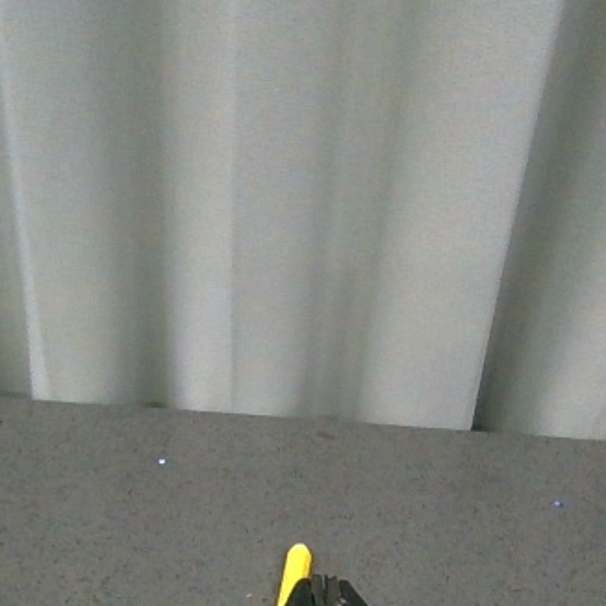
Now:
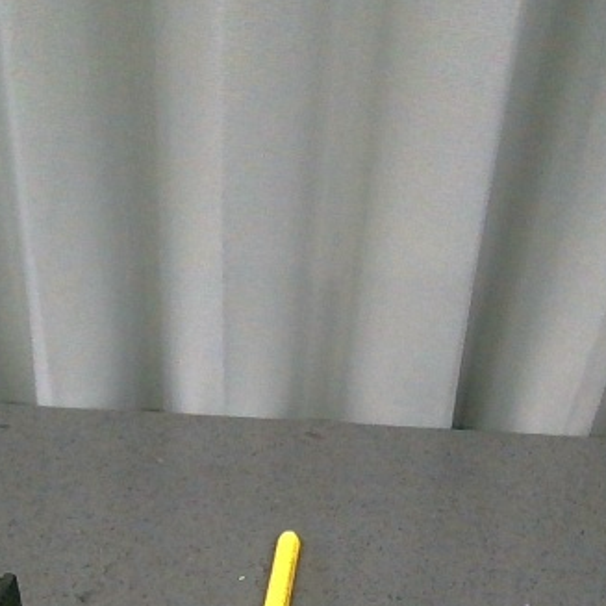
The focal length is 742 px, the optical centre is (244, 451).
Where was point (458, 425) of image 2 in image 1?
[478, 426]
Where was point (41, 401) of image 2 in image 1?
[37, 394]
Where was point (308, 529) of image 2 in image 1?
[320, 540]
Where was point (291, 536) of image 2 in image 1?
[302, 549]
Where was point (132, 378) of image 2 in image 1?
[133, 372]
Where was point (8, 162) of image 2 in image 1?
[2, 139]
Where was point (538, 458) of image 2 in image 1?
[564, 465]
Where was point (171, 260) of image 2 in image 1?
[176, 247]
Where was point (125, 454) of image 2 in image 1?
[124, 455]
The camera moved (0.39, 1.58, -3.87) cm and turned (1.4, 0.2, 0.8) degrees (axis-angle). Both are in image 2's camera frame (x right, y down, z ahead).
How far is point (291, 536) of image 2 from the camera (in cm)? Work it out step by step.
In image 1: (302, 549)
Lens distortion: small
Without the rotation = (302, 549) rotated by (-1.4, -0.2, -0.8) degrees = (301, 567)
Parallax in y = 567 − 536 = 31 px
Pixels from centre = 567 − 451 = 116 px
Depth = (focal length × move down − pixels from centre × move ahead) / parallax = (742 × 1.58 − 116 × (-3.87)) / 31 = (1172.36 − (-448.92)) / 31 = 1621.28 / 31 = 52.3 cm
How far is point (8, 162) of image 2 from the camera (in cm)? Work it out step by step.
In image 1: (2, 139)
Lens distortion: small
Without the rotation = (2, 139) rotated by (-1.4, -0.2, -0.8) degrees = (-3, 163)
Parallax in x = -3 − 8 = -11 px
Pixels from centre = -3 − 244 = -247 px
Depth = (focal length × move right − pixels from centre × move ahead) / parallax = (742 × 0.39 − (-247) × (-3.87)) / (-11) = (289.38 − 955.89) / (-11) = -666.51 / (-11) = 60.6 cm
